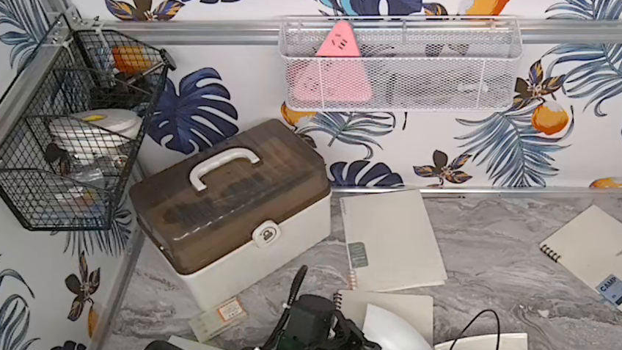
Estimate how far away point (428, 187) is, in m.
1.280
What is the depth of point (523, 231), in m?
1.176
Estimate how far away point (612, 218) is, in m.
1.192
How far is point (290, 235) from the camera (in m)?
1.012
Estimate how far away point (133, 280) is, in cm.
109.2
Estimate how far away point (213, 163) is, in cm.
98.9
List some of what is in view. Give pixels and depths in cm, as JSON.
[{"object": "cream spiral notebook", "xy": [389, 243], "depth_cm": 114.1}, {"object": "brown lid storage box", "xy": [227, 213], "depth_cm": 91.9}]
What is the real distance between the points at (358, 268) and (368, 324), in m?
0.169
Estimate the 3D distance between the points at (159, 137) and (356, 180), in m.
0.434
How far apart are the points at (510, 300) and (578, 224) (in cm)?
26.2
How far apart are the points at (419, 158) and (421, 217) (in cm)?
13.4
